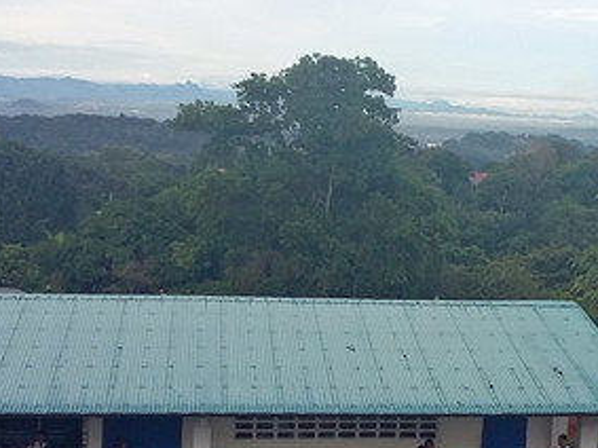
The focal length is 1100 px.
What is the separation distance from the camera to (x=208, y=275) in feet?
118

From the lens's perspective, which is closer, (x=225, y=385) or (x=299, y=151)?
(x=225, y=385)

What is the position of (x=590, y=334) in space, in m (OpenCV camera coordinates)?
(3.89, 1.48, 14.28)

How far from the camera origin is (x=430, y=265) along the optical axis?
114 ft

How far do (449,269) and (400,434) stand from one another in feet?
77.9

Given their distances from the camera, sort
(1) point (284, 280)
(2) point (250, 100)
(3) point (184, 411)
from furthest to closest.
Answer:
(2) point (250, 100), (1) point (284, 280), (3) point (184, 411)

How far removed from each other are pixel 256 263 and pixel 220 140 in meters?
7.16

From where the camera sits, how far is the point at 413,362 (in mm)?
13377

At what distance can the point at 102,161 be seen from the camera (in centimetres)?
6409

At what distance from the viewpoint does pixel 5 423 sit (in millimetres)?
13464

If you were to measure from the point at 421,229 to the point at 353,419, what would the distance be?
72.5ft

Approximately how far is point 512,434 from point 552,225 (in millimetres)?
41036

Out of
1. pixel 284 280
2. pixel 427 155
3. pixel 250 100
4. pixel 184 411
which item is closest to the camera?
pixel 184 411

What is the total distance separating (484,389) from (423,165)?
49362mm

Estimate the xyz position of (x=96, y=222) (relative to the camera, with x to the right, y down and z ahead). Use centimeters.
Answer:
(-684, 0, 3899)

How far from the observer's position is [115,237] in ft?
124

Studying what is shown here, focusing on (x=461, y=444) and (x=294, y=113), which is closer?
(x=461, y=444)

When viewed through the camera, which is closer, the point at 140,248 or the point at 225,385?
the point at 225,385

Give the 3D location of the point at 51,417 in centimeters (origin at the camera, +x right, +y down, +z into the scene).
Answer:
(-290, 231, 1346)

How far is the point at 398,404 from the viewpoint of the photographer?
40.6 ft

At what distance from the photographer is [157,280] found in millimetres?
36441

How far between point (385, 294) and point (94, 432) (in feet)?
66.7

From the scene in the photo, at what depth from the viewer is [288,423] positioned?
13.6 meters
